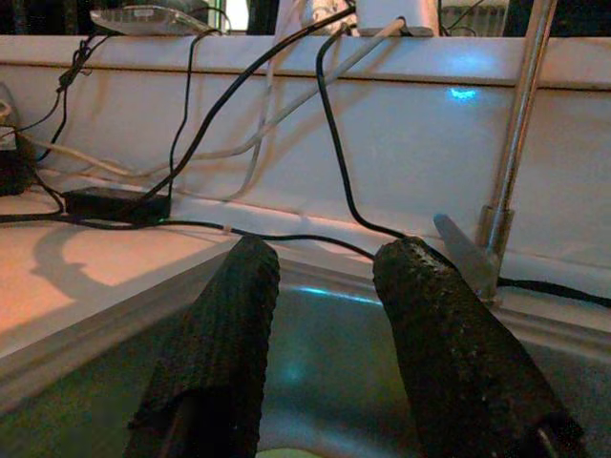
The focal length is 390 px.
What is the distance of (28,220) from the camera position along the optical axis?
471mm

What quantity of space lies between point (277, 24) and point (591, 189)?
1.269 feet

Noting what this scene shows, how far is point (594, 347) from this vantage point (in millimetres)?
300

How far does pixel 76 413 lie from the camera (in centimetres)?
23.3

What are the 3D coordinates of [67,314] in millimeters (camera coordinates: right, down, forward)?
(-177, 66, 283)

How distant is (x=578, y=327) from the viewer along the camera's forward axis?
31.9 centimetres

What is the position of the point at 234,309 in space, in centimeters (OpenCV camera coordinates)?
(-1.3, 1.6, 7.1)

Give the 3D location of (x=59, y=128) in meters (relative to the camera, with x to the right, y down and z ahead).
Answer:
(-0.373, -0.148, 0.576)

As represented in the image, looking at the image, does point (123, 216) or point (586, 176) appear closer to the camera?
point (586, 176)

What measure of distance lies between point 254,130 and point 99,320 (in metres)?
0.265

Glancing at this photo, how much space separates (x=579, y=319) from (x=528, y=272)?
61 millimetres

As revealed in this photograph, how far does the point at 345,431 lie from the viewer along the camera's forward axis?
14.84 inches

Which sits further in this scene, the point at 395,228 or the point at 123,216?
the point at 123,216

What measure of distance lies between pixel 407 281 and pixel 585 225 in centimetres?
36.4

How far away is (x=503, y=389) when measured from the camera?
5.6 cm

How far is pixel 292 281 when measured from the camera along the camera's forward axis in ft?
1.233

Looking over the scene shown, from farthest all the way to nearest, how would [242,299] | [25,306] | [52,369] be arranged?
[25,306] → [52,369] → [242,299]

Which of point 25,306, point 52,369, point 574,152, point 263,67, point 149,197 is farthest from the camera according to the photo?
point 149,197

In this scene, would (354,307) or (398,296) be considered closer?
(398,296)

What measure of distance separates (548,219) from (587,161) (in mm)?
61

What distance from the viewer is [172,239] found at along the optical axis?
1.502 feet

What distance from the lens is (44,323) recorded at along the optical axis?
268 mm

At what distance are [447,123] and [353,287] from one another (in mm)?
183
